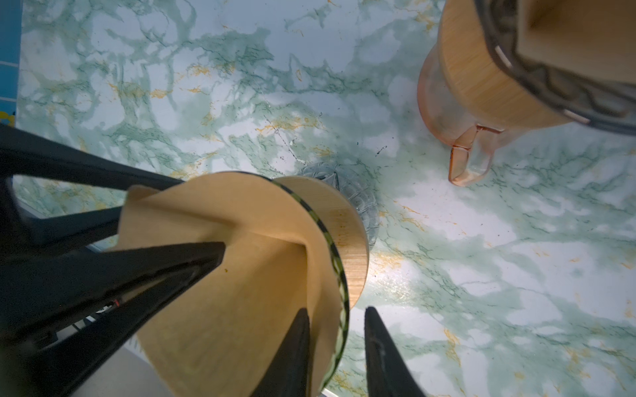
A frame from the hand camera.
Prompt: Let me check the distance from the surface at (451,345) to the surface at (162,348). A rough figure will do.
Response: They're about 10 inches apart.

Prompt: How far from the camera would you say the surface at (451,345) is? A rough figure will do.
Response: It's 9 inches away.

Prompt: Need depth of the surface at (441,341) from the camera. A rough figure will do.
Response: About 9 inches from the camera.

